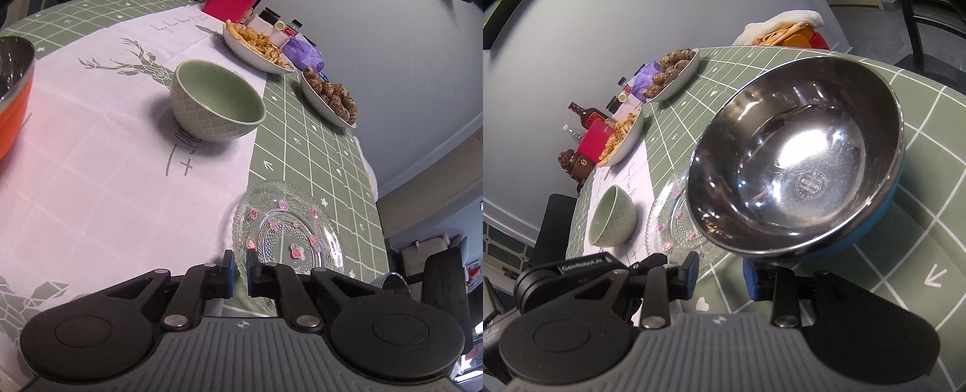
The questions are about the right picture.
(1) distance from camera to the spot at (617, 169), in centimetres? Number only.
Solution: 53.5
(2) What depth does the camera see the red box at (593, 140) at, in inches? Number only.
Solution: 26.9
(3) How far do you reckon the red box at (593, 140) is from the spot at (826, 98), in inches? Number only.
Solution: 30.8
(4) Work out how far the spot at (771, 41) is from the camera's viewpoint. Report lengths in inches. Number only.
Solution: 24.9
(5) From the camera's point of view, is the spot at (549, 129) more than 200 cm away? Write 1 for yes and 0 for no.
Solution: 0
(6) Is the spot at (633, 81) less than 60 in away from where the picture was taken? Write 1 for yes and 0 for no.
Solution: 1
